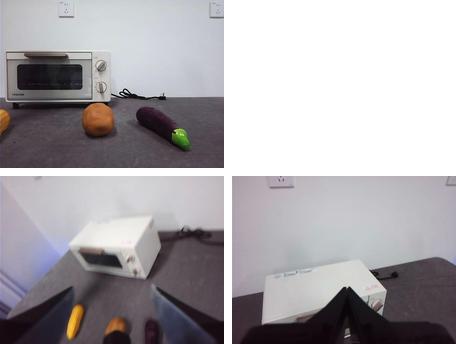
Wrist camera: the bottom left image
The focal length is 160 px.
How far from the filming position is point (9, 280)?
1.416 meters

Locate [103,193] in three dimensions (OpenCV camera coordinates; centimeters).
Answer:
(-6.1, -36.6, 86.8)

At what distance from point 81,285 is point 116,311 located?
0.865ft

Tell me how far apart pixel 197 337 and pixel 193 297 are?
0.531 m

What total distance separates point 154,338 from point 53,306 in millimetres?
455

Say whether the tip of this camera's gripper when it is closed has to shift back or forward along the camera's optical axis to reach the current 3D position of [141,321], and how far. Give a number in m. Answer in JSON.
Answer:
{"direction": "forward", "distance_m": 0.421}

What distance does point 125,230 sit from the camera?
63.6cm

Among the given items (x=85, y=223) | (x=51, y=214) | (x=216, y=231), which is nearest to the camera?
(x=216, y=231)

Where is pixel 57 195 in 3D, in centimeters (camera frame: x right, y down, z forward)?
(-38.3, -42.5, 105.5)

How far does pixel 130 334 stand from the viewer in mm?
537

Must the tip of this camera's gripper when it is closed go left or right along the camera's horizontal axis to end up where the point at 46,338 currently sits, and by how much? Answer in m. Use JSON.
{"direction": "left", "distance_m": 0.037}

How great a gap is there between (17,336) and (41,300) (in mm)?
870

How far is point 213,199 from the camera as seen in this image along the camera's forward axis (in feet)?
2.140

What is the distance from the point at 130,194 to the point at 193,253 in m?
0.419

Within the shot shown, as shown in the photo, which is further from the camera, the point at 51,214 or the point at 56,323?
the point at 51,214

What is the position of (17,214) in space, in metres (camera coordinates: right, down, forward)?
(-0.842, -0.393, 1.373)

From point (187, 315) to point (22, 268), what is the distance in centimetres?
166.7

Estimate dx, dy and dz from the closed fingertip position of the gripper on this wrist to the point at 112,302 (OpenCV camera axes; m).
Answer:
(-0.008, 0.152, 0.524)

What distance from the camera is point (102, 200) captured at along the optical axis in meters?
0.908

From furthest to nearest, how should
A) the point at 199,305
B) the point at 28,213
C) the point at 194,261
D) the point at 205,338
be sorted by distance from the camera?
1. the point at 28,213
2. the point at 194,261
3. the point at 199,305
4. the point at 205,338

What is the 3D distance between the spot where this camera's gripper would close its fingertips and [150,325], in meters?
0.422

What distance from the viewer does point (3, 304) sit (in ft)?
4.598

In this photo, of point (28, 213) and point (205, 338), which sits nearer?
point (205, 338)

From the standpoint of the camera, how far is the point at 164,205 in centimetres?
76.6

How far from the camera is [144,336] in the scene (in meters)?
0.515

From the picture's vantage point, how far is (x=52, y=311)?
0.090 meters

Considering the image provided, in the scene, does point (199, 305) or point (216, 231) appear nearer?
point (199, 305)
